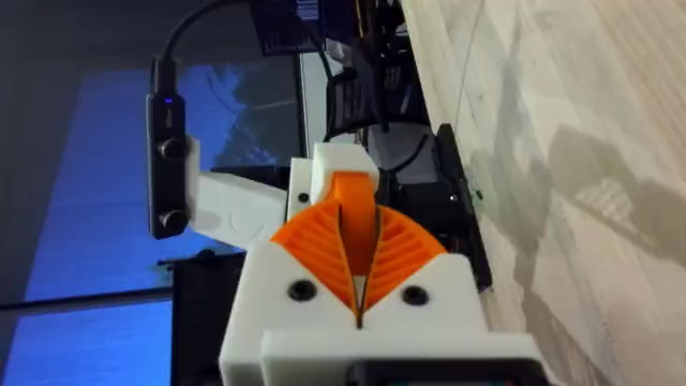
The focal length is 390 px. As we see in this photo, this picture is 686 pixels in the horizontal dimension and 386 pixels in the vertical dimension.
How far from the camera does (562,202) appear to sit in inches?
10.70

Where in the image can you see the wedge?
(348, 193)

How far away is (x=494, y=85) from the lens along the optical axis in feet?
1.171

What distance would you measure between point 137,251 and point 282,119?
1245mm

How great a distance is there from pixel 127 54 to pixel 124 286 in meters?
1.676

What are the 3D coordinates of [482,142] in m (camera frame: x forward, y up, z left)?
(0.394, 0.046, -0.136)

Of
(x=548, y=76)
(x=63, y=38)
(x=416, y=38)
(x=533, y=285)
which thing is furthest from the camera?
(x=63, y=38)

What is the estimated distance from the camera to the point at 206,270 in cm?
204.2

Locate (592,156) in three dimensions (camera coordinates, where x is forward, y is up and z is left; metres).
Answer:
(0.238, 0.019, -0.149)

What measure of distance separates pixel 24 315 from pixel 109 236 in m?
0.612

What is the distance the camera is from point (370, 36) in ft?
2.868

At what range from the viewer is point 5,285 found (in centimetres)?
232.0

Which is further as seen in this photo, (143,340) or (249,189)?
(143,340)

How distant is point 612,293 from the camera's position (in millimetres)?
230

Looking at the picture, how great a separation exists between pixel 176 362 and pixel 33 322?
1068mm

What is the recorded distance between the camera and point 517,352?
10.7 cm

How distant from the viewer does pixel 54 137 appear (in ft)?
8.622

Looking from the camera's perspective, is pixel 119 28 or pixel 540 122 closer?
pixel 540 122
